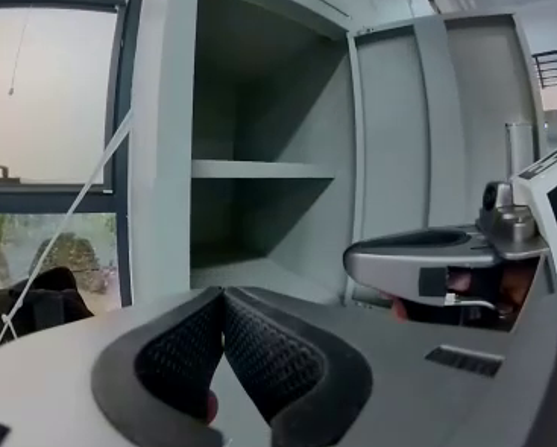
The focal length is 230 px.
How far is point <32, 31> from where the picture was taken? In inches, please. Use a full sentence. Measured from the camera, point <32, 31> is 12.7 inches away.
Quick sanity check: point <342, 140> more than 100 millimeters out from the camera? Yes.
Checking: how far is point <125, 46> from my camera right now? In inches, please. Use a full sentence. Point <125, 46> sits 21.5 inches from the camera.
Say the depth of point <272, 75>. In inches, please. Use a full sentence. The estimated depth of point <272, 75> from the camera is 18.1 inches.
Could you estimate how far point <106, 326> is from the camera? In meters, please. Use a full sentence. The estimated depth of point <106, 326> from the camera is 0.061 meters.
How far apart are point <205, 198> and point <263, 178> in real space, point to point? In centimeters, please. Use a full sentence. Measured point to point, point <205, 198> and point <263, 178> are 18.0 centimeters apart.
